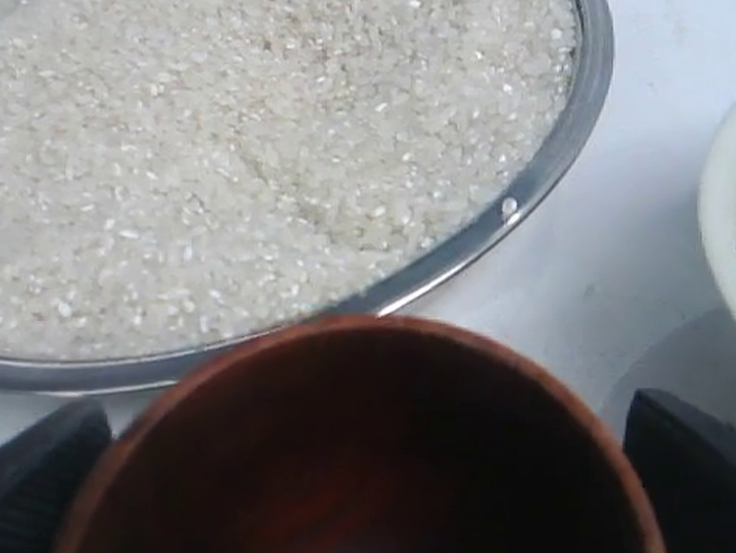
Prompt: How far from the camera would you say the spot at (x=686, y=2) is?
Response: around 27.4 centimeters

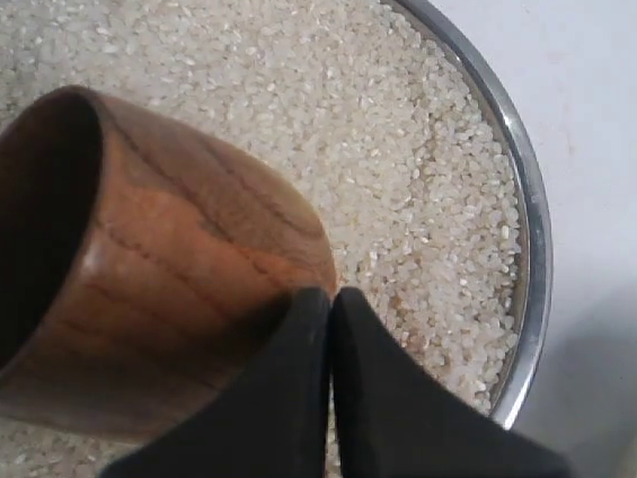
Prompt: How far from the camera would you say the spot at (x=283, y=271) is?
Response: around 11.8 centimeters

